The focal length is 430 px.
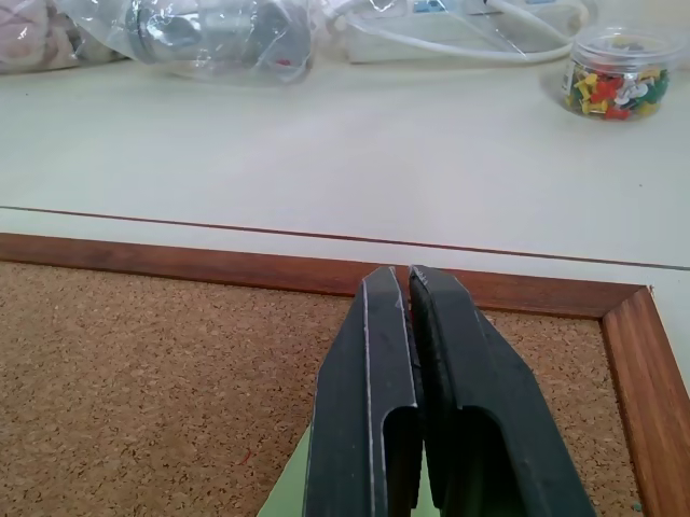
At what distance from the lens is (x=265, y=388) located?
145 millimetres

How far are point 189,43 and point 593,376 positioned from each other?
1.298ft

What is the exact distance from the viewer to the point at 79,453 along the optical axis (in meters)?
0.134

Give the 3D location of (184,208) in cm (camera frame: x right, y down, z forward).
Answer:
(-9.0, -2.9, 24.6)

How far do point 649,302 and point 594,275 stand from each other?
1.17 inches

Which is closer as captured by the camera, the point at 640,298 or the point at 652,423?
the point at 652,423

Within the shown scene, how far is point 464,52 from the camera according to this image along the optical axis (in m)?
0.334

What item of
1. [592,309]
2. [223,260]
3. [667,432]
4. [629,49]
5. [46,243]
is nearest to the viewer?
[667,432]

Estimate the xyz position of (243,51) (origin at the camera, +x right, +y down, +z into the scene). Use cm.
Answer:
(-8.5, -18.1, 36.8)

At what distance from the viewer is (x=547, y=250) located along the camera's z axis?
192 mm

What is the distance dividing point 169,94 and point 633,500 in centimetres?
41.0

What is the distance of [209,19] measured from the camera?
1.201 feet

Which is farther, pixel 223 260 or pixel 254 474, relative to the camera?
pixel 223 260

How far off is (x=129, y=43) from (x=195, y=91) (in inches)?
3.93

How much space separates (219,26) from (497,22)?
23.0 centimetres

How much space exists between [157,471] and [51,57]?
49.0 cm

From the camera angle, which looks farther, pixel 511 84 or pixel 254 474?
pixel 511 84

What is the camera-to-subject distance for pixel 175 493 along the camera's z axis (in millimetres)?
123

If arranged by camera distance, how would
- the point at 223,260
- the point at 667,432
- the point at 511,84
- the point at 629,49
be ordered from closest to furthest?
1. the point at 667,432
2. the point at 223,260
3. the point at 629,49
4. the point at 511,84

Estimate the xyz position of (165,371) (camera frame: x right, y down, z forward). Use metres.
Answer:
(-0.063, 0.041, 0.154)

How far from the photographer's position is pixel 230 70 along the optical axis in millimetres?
378

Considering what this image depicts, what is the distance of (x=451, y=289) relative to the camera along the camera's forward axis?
81mm

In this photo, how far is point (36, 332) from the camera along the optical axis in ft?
0.569
